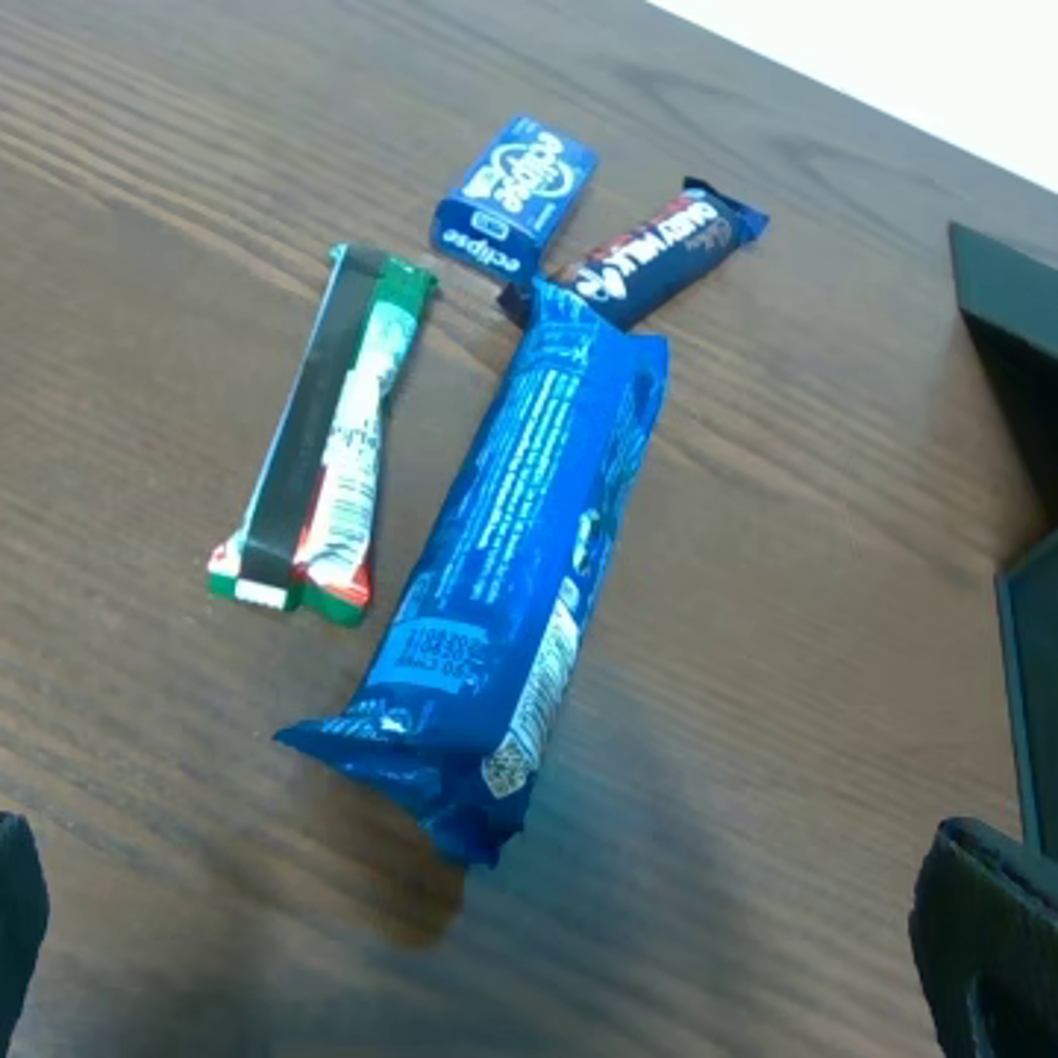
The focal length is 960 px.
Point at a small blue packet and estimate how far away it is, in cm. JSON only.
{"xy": [506, 207], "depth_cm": 33.3}
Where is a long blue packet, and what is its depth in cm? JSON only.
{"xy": [436, 736], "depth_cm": 18.8}
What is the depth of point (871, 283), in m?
0.424
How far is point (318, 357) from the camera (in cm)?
26.9
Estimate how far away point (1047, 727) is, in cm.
27.9
